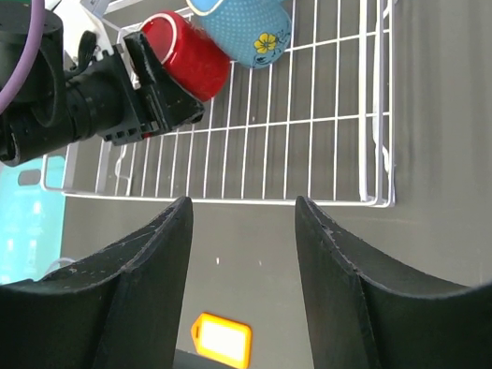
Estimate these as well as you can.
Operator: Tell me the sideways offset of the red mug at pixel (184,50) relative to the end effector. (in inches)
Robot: Looks like 2.6 inches to the left.
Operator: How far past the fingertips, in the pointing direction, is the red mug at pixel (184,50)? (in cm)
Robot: 25.1 centimetres ahead.
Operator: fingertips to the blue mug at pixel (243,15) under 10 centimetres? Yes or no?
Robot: No.
